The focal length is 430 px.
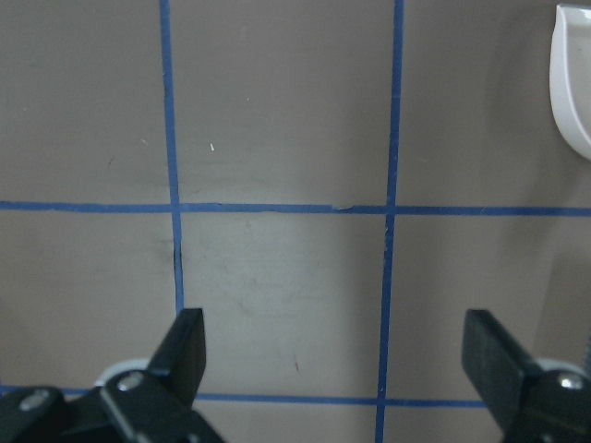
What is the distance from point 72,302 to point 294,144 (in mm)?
311

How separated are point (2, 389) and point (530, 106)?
0.681 metres

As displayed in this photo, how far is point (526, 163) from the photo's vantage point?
0.456 metres

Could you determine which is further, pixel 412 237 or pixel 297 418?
pixel 297 418

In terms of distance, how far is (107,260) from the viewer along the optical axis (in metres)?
0.484

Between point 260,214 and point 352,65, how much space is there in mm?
185

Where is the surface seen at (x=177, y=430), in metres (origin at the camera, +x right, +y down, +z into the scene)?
(-0.024, 0.041, 0.082)

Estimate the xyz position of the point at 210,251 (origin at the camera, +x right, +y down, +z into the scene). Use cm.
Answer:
(-10.0, 3.5, 48.0)

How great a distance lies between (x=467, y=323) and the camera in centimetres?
13.7

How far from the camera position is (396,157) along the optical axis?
0.458m

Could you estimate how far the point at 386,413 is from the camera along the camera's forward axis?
49.5 centimetres

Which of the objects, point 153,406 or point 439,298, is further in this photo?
point 439,298

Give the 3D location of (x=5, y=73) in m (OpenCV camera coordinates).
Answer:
(-0.322, -0.161, 0.465)

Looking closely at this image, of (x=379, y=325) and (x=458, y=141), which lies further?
(x=379, y=325)

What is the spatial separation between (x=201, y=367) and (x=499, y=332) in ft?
0.292

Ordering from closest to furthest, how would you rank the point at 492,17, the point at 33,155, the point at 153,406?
the point at 153,406 < the point at 492,17 < the point at 33,155

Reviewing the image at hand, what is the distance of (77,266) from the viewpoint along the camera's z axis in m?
0.485

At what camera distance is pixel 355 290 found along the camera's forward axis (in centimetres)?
48.0

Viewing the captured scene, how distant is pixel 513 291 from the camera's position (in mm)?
473

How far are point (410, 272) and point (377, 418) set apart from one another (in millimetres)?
177

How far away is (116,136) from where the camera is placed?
1.528 feet

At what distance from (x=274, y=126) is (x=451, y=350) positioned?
0.318 m

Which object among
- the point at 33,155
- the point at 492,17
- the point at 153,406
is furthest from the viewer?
the point at 33,155
